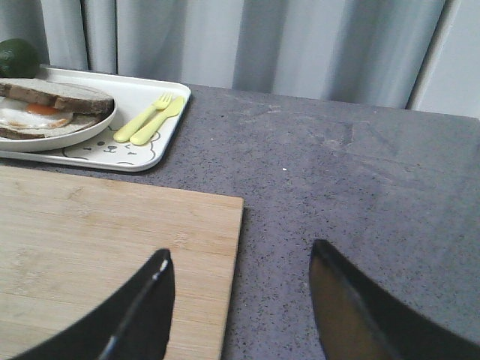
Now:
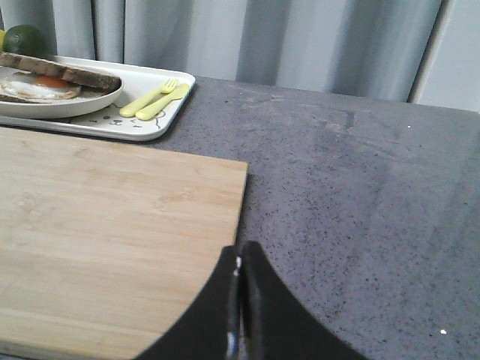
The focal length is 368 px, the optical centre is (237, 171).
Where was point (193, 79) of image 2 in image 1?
[189, 90]
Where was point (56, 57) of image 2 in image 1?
[48, 70]
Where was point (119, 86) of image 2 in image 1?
[113, 109]
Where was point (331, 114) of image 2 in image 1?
[329, 127]
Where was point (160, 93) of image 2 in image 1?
[155, 110]
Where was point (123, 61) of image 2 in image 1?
[116, 69]
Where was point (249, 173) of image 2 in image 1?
[245, 207]
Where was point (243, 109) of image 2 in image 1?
[239, 125]
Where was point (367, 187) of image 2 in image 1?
[363, 220]
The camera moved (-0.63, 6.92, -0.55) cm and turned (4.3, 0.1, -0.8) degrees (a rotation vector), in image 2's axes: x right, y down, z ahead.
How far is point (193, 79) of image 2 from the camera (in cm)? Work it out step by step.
In image 1: (189, 90)
Lens distortion: small
Without the rotation = (189, 90) rotated by (-4.3, -0.1, 0.8) degrees = (190, 118)
Shift in y = 118 - 79 = 39 px
Pixels from centre = 118 - 171 = -53 px
Depth = (focal length * move down - pixels from centre * move ahead) / shift = (368 * 6.92 - (-53) * (-0.55)) / 39 = (2546.56 - 29.15) / 39 = 2517.41 / 39 = 64.5 cm
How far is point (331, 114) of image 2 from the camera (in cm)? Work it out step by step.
In image 1: (329, 127)
Lens distortion: small
Without the rotation = (329, 127) rotated by (-4.3, -0.1, 0.8) degrees = (328, 156)
Shift in y = 156 - 114 = 42 px
Pixels from centre = 156 - 171 = -15 px
Depth = (focal length * move down - pixels from centre * move ahead) / shift = (368 * 6.92 - (-15) * (-0.55)) / 42 = (2546.56 - 8.25) / 42 = 2538.31 / 42 = 60.4 cm
